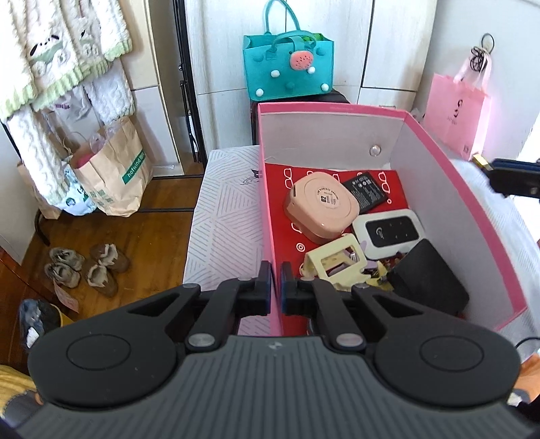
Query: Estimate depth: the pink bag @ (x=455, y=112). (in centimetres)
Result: Around 75.4 centimetres
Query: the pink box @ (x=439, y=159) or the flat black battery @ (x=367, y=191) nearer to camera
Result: The pink box
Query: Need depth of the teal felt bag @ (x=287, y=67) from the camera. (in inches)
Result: Around 28.0 inches
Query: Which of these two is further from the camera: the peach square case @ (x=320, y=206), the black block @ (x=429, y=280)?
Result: The peach square case
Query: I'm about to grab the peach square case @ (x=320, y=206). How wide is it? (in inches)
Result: Around 2.8 inches
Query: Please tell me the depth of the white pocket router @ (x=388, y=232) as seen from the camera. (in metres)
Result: Around 0.275 metres
